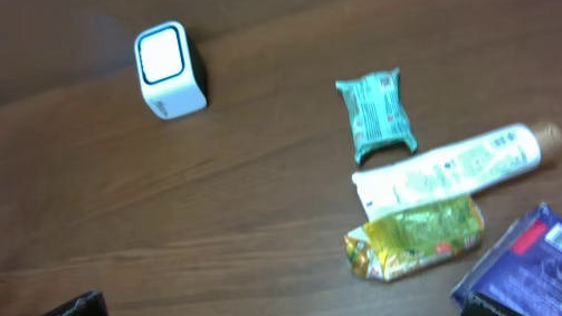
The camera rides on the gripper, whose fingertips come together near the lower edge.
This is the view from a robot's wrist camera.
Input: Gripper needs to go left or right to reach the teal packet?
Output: right
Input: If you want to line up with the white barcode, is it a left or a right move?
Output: right
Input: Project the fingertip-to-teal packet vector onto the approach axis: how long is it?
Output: 36.6 centimetres
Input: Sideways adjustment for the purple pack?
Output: right: 22.2 centimetres
